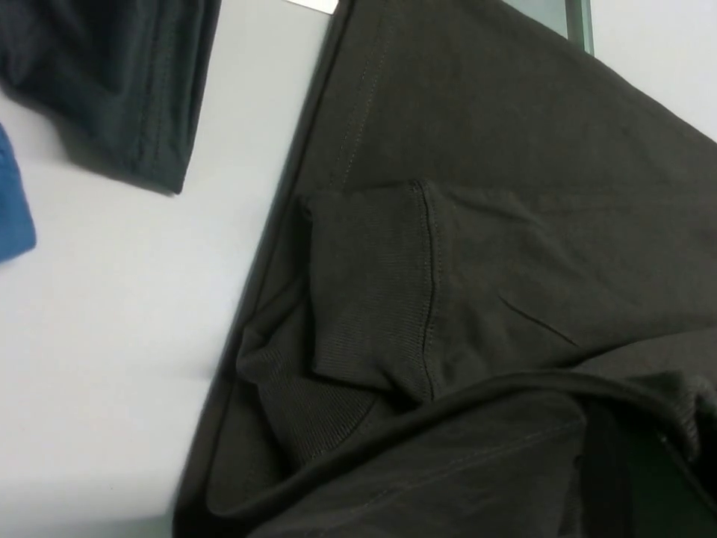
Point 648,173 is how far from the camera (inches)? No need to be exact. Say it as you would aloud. Sixteen inches.
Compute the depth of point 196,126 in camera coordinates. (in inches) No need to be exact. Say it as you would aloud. Ten inches.
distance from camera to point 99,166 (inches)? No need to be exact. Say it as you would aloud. Ten inches.
